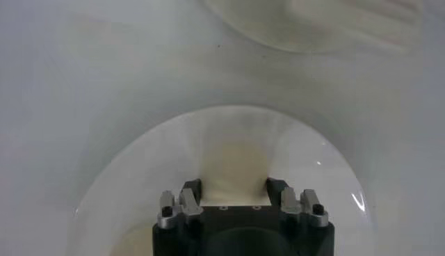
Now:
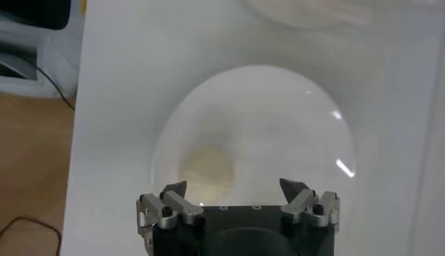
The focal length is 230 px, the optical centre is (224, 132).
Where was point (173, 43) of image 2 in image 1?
[108, 72]
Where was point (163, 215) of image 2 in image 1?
on the gripper
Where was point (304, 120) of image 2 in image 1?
[300, 180]
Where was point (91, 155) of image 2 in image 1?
out of view
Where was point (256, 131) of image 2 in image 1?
[229, 197]
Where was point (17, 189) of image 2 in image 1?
out of view
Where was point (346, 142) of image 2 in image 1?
[360, 211]
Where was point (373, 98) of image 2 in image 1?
[394, 145]
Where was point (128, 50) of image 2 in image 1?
[39, 82]
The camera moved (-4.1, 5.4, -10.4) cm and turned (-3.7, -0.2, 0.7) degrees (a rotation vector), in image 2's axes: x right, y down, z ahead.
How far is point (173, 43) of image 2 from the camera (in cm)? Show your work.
Same point in image 1: (108, 72)
Lens distortion: small
Without the rotation = (108, 72) rotated by (3.7, 0.2, -0.7) degrees = (106, 57)
Shift in x = 106 - 173 = -67 px
Pixels from centre = 106 - 224 = -118 px
Depth = (focal length * move right - pixels from centre * move ahead) / shift = (230 * (-4.1) - (-118) * (-10.4)) / (-67) = (-943 - 1227.2) / (-67) = -2170.2 / (-67) = 32.4 cm
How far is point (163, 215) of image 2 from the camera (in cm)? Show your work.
Same point in image 1: it moves with the camera, so can't triangulate
Depth by eye: about 14.8 cm
